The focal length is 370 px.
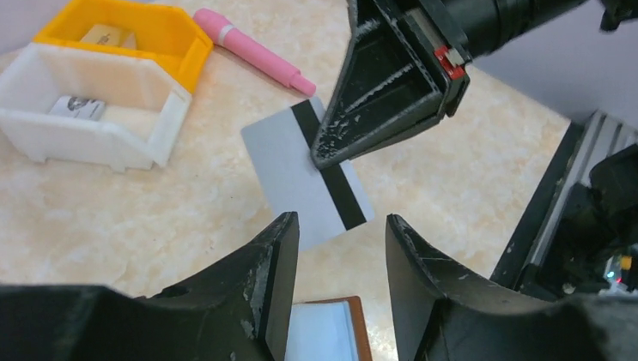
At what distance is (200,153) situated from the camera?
1.592ft

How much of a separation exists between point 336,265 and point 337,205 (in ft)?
0.721

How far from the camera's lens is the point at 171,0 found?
26.65 inches

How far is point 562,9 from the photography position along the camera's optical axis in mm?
215

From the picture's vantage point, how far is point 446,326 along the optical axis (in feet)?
0.196

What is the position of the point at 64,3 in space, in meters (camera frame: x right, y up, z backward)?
(-0.382, 0.268, -0.571)

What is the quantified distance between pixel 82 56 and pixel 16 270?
0.820 ft

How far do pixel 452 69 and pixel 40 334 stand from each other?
195 millimetres

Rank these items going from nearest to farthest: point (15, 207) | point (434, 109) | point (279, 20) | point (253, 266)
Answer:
1. point (253, 266)
2. point (434, 109)
3. point (15, 207)
4. point (279, 20)

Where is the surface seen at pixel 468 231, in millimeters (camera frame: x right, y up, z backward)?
(191, -65, -465)

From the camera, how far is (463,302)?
0.206 ft

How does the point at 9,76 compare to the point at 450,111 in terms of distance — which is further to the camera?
the point at 9,76

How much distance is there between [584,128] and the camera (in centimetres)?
62.8

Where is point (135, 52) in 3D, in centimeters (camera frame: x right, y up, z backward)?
(-22.4, 15.6, -46.1)

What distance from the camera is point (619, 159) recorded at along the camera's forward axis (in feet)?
1.233

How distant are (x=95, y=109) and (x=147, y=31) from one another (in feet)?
0.470

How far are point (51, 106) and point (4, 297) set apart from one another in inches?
21.93

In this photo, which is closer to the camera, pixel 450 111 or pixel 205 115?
pixel 450 111

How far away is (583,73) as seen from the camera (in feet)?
2.043

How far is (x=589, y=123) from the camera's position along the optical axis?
0.630m

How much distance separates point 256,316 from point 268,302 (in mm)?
11

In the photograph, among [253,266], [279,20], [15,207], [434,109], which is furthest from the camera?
[279,20]

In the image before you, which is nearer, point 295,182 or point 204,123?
point 295,182
